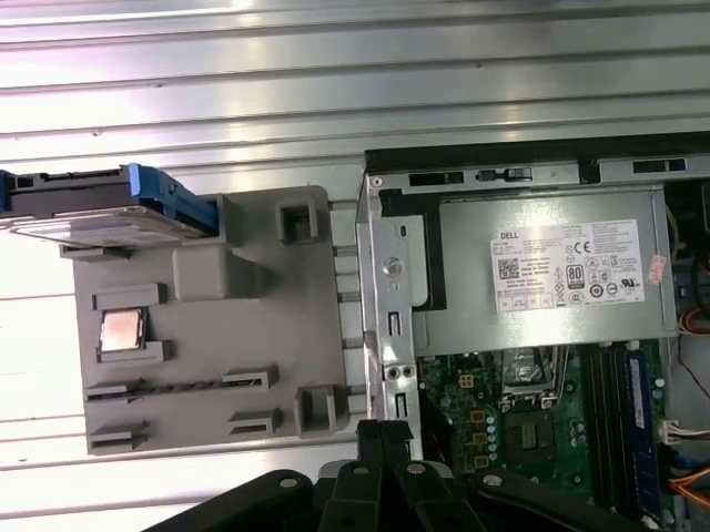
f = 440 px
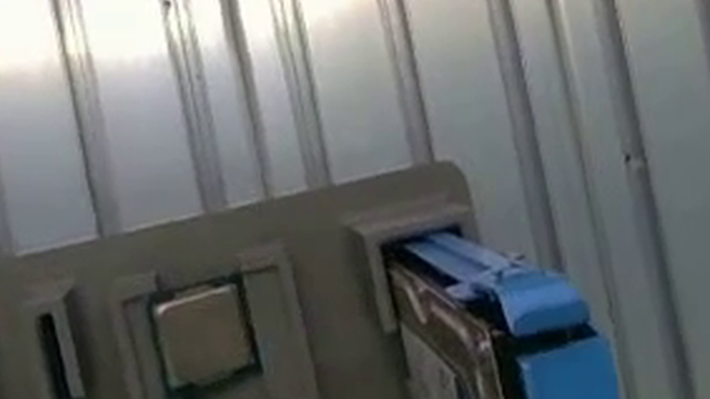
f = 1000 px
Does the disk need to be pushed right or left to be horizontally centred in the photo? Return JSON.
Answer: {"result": "left"}
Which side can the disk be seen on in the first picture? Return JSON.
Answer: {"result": "left"}
